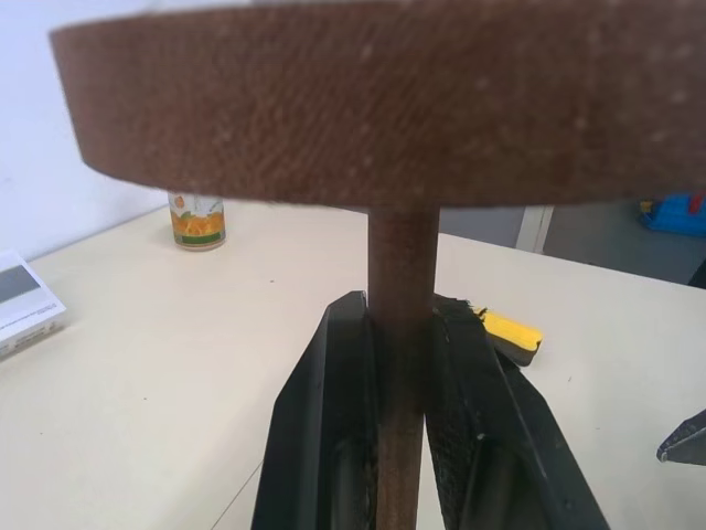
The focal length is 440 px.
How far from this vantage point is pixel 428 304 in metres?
0.079

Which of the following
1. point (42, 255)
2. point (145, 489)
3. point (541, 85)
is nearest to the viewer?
point (541, 85)

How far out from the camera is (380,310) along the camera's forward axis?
0.079m

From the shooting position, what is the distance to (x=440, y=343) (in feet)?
0.248

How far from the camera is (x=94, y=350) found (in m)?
0.365

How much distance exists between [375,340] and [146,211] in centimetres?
61.6

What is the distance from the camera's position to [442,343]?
7.5cm

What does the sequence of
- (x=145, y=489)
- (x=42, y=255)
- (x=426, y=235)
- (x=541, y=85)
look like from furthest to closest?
(x=42, y=255)
(x=145, y=489)
(x=426, y=235)
(x=541, y=85)

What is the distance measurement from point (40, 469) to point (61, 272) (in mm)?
267

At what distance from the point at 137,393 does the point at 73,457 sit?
5.9 centimetres

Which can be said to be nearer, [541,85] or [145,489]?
[541,85]

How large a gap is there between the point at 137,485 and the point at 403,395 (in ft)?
0.825

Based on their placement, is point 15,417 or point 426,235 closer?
point 426,235

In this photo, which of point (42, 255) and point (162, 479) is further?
point (42, 255)

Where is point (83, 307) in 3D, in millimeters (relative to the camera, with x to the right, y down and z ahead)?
(-259, 39, 415)

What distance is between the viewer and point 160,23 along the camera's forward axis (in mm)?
49

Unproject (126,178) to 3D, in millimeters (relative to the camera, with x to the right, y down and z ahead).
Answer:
(-33, -13, 63)

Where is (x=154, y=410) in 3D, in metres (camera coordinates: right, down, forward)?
(-0.143, 0.104, 0.312)

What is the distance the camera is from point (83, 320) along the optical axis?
399 millimetres

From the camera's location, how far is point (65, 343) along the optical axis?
371mm

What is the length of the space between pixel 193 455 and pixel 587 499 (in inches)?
10.96

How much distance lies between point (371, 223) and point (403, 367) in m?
0.027

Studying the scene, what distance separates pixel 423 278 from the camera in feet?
0.247
